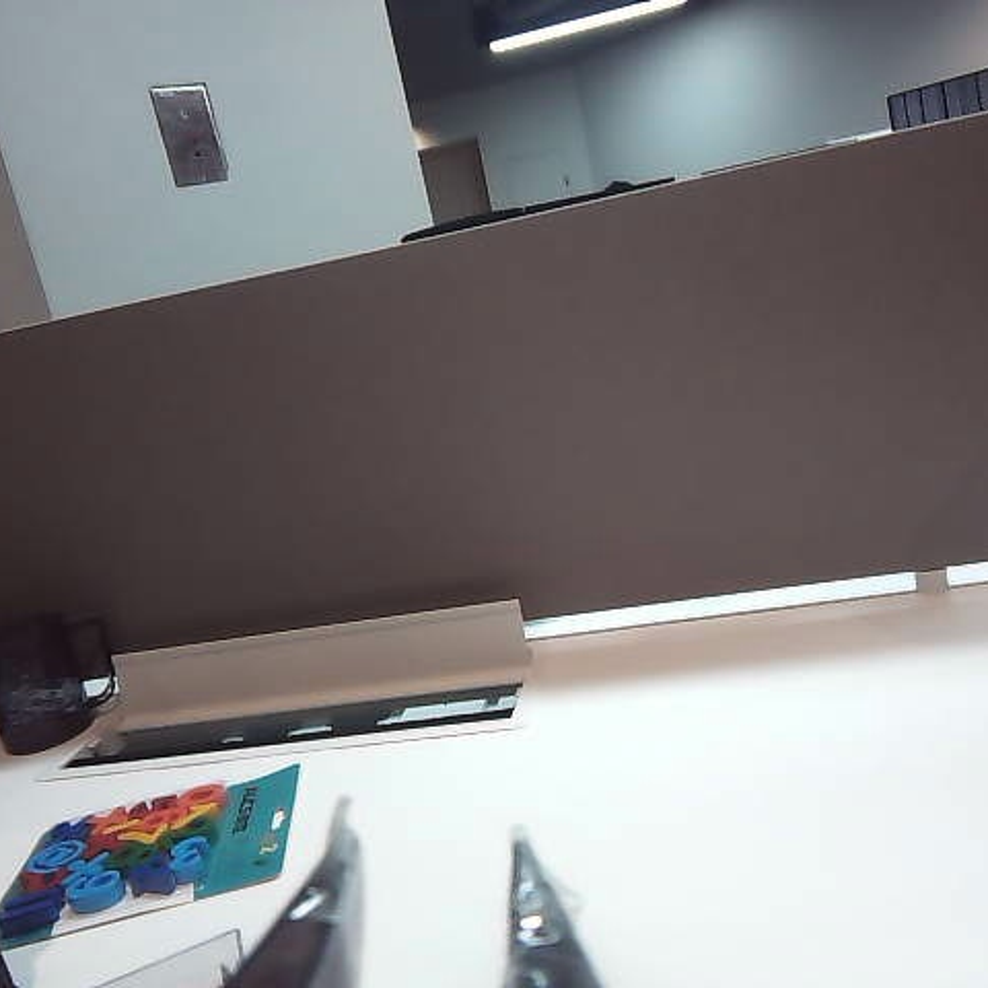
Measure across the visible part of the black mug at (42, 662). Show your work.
Actual size ≈ 10.6 cm
Opposite edges: (29, 620), (68, 738)
Size in pixels = √((68 - 29)² + (738 - 620)²) = 124 px
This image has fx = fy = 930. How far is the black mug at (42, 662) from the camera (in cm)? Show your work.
Depth = focal length × actual size / size in pixels = 930 × 10.6 / 124 = 79.5 cm
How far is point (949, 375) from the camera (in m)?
0.681
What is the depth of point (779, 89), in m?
4.717
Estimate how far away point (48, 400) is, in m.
0.792
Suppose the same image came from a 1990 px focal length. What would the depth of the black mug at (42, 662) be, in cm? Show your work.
Depth = focal length × actual size / size in pixels = 1990 × 10.6 / 124 = 170.1 cm
